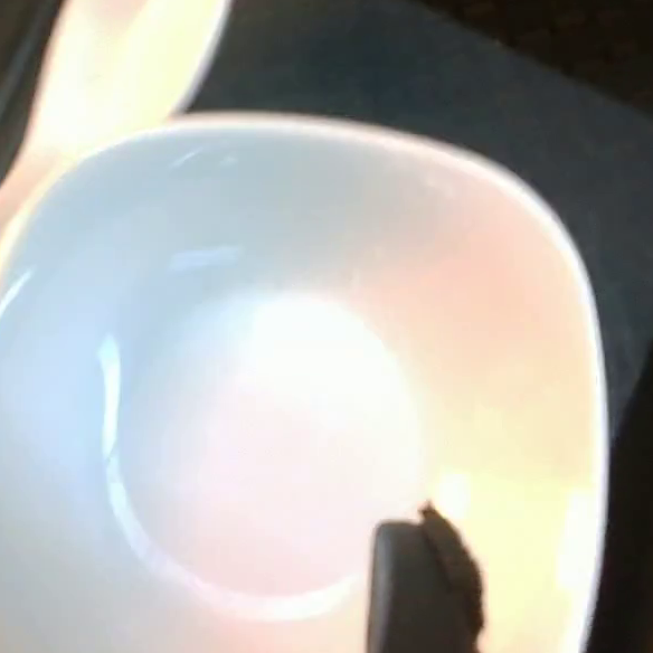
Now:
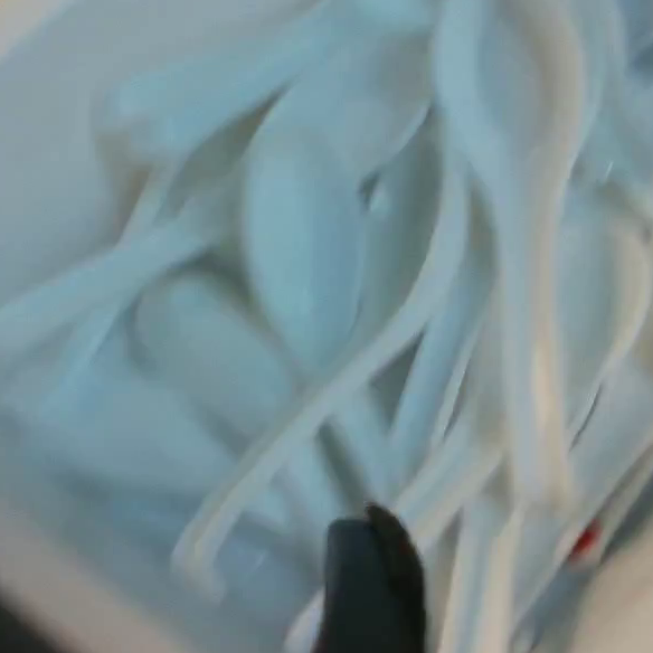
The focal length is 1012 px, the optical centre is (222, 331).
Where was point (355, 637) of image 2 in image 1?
on the gripper
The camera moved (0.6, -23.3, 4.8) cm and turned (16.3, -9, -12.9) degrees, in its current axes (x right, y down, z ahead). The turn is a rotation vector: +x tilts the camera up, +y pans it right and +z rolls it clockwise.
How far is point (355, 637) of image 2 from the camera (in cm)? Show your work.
Match in image 1: it moves with the camera, so can't triangulate
Estimated depth ≈ 9.1 cm
